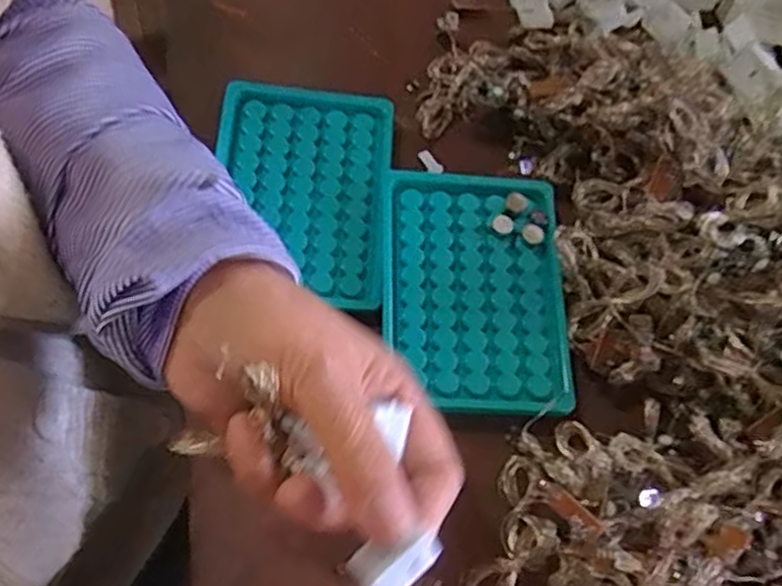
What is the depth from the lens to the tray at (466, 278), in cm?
35.4
